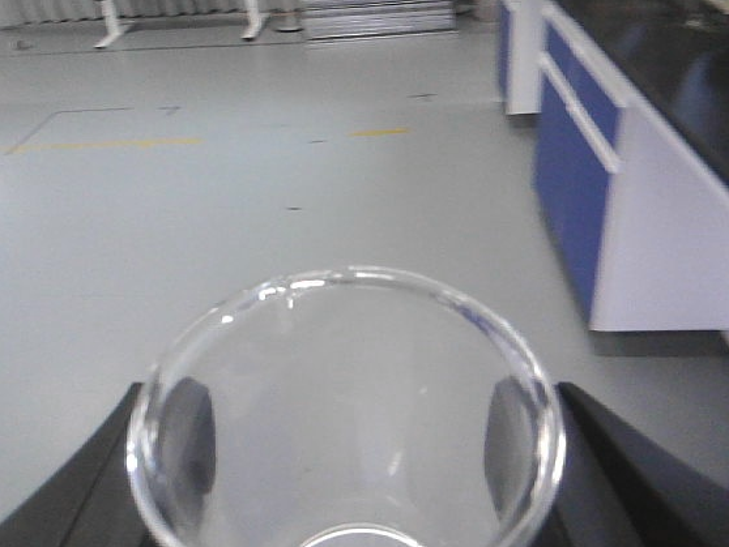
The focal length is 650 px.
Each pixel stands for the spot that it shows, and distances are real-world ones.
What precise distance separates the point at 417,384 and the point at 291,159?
2642 mm

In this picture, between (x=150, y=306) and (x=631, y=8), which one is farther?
(x=150, y=306)

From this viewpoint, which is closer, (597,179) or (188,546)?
(188,546)

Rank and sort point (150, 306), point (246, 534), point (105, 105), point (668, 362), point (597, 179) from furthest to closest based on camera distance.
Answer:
point (105, 105) > point (150, 306) > point (668, 362) > point (597, 179) > point (246, 534)

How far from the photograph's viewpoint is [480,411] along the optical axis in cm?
12.8

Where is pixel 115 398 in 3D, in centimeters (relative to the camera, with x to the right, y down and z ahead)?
(-61.3, 30.9, 159.5)

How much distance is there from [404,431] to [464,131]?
9.276ft

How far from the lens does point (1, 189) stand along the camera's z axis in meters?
2.651

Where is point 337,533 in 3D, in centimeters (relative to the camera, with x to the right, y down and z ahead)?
(-0.5, 4.9, 12.3)

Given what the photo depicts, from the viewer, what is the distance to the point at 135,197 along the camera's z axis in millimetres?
2520

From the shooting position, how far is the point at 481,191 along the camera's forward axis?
240.0 cm

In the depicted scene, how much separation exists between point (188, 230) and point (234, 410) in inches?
88.57

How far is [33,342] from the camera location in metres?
1.826

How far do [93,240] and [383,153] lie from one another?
1198mm

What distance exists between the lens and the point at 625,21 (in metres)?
1.427

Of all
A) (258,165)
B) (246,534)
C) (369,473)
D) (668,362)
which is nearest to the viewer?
(246,534)

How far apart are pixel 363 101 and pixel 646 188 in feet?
6.805

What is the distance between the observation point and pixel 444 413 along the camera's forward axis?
149mm

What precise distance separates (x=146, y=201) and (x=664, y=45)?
187.9 centimetres

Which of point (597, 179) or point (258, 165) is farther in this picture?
point (258, 165)

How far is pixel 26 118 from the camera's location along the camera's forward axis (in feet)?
10.935

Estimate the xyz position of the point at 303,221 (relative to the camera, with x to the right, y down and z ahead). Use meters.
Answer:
(-0.218, -0.187, 2.291)

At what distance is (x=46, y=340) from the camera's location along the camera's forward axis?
1.833 metres
